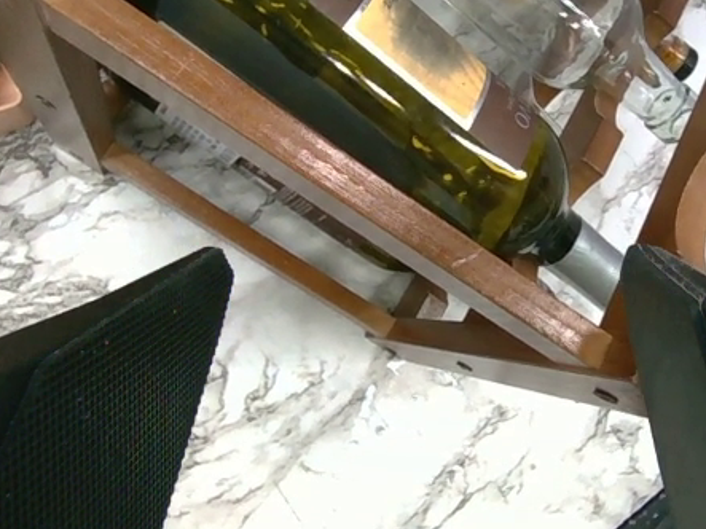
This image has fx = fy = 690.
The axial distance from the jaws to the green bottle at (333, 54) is 10.7 centimetres.
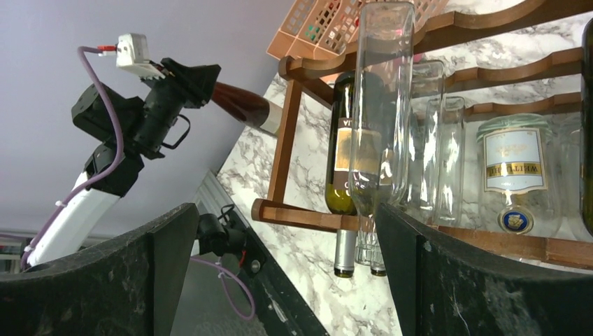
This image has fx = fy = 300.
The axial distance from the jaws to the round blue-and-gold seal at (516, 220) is 10.2 centimetres.
